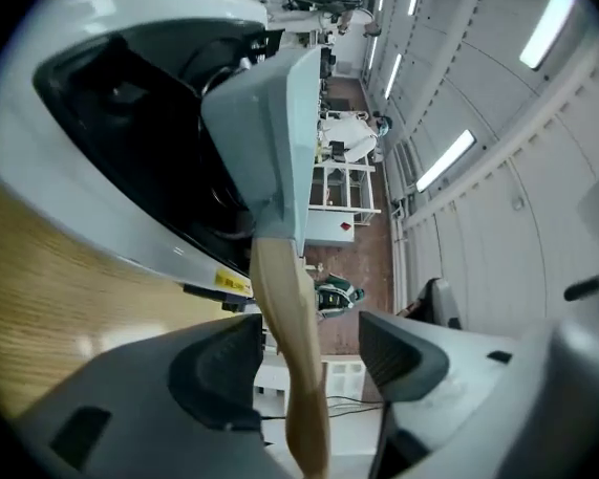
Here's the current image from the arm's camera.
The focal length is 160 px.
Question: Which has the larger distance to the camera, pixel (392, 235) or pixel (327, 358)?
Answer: pixel (392, 235)

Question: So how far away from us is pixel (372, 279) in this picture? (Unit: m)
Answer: ~2.78 metres

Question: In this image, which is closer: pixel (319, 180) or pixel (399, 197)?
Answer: pixel (399, 197)

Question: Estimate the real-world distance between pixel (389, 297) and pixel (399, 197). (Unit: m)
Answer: ~2.00 metres

